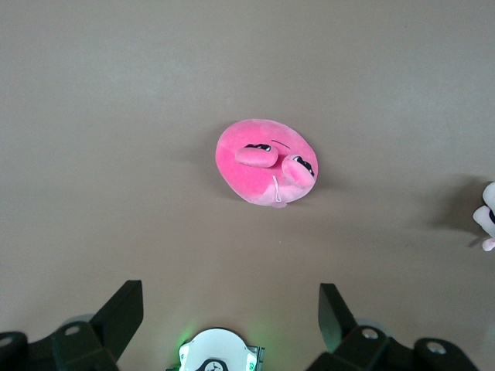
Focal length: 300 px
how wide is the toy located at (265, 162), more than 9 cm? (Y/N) Y.
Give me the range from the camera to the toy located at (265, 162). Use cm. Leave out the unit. 42.8
